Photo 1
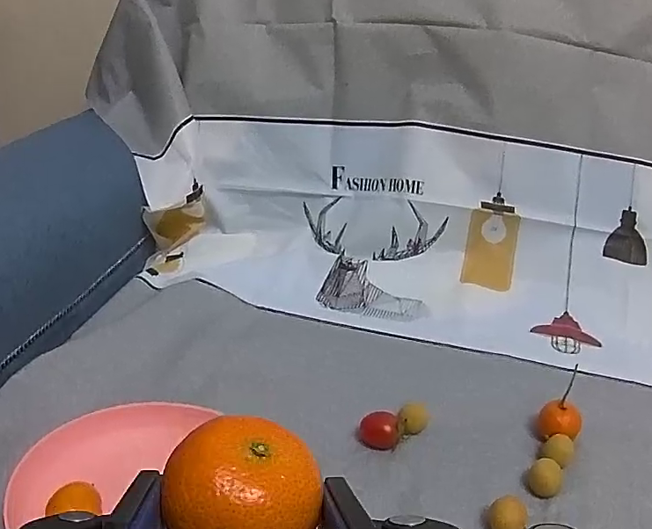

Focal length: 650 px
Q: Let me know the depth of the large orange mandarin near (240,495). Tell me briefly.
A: Around 0.117 metres.
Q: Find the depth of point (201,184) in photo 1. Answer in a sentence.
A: I'd estimate 0.798 metres.
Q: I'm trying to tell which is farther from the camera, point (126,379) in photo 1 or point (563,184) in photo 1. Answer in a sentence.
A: Point (563,184) in photo 1 sits farther back.
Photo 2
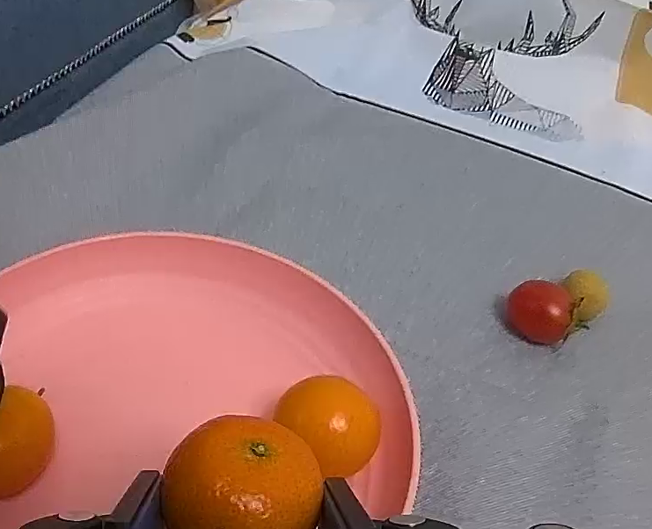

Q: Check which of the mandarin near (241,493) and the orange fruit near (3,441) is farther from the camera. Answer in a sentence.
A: The orange fruit is further away.
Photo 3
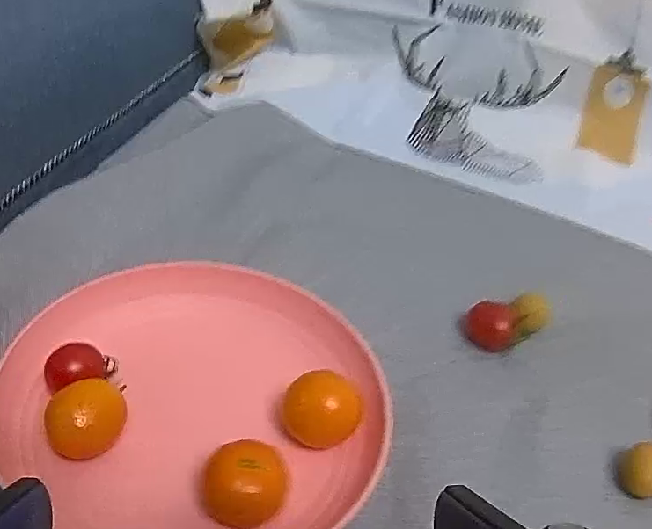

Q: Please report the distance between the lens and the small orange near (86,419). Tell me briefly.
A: Maybe 0.282 metres.
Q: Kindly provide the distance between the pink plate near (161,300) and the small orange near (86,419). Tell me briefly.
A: Somewhere around 0.103 metres.
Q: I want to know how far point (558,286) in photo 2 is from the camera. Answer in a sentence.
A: I'd estimate 0.312 metres.
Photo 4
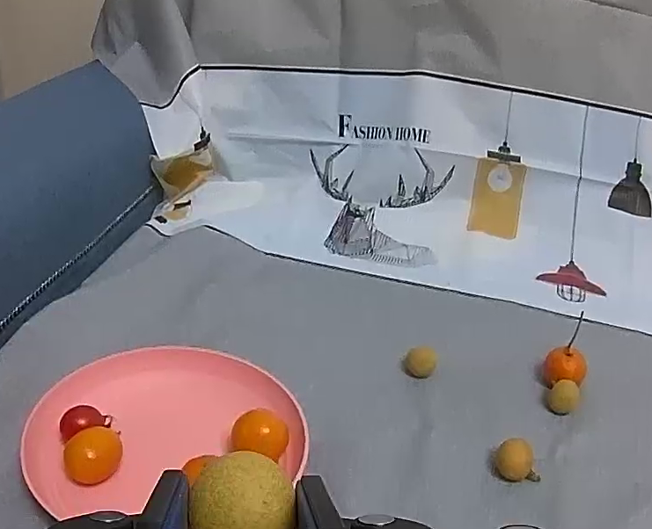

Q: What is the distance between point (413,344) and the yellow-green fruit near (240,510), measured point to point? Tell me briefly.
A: About 0.473 metres.
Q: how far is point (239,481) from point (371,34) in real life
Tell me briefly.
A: About 0.716 metres.
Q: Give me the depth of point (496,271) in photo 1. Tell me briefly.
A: Roughly 0.757 metres.
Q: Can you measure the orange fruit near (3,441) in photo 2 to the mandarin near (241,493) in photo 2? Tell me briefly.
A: Somewhere around 0.121 metres.
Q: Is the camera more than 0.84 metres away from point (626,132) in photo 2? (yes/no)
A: No
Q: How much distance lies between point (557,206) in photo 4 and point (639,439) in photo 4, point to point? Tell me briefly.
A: About 0.349 metres apart.
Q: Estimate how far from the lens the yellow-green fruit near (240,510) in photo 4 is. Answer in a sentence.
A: Its depth is about 0.120 metres.
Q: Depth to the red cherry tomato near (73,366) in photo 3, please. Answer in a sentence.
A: I'd say 0.307 metres.
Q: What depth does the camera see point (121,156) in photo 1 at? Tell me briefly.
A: Around 0.737 metres.
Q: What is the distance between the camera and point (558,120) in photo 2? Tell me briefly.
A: 0.472 metres.
